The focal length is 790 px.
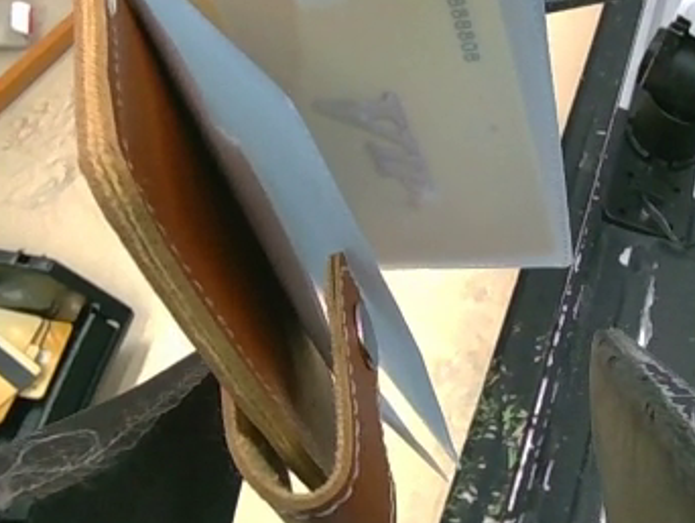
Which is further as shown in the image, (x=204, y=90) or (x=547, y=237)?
(x=547, y=237)

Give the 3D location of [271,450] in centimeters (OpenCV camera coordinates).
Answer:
(-0.9, 2.3, 10.2)

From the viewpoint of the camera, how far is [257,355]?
96mm

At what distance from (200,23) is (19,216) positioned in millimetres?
558

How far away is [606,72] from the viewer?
28.10 inches

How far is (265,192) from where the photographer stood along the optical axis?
0.333 feet

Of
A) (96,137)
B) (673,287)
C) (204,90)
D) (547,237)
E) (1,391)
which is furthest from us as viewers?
(673,287)

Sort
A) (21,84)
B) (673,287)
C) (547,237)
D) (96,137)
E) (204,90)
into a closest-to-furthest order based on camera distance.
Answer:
1. (96,137)
2. (204,90)
3. (547,237)
4. (673,287)
5. (21,84)

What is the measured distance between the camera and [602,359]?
5.20 inches

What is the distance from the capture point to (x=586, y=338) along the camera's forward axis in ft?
1.879

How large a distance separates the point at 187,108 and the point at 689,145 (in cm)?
60.0

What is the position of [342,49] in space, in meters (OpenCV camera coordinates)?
(-0.001, -0.032, 0.120)

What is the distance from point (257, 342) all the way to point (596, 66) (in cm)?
69.5

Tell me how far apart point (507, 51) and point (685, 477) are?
0.213ft

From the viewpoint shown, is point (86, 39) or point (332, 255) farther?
point (332, 255)

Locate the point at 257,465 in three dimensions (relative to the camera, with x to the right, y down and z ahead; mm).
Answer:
(-11, 24, 100)

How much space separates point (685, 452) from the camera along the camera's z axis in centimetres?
8.5

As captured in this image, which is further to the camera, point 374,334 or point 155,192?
point 374,334

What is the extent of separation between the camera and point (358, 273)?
0.377 feet

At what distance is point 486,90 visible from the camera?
0.396 ft

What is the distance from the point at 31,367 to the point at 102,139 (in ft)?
1.635

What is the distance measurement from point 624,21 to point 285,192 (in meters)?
0.742

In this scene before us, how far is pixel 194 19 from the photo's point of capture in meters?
0.107
